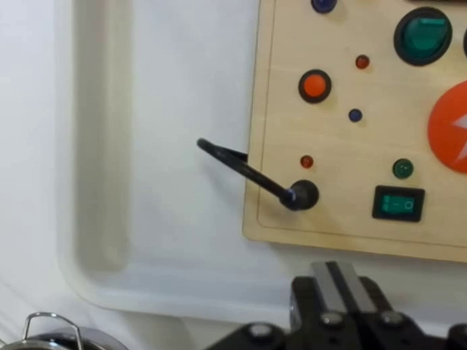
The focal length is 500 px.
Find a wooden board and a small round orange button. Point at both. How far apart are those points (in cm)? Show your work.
Wooden board: at (308, 40), depth ≈ 21.6 cm
Small round orange button: at (314, 87), depth ≈ 21.4 cm
Difference across the image ≈ 2.1 cm
Depth difference = 21.6 - 21.4 = 0.2 cm
Distance = sqrt(difference across the image^2 + depth difference^2) = sqrt(2.1^2 + 0.2^2) = 2.1 cm
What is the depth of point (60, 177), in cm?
26.2
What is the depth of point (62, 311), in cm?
30.6
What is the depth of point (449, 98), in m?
0.21
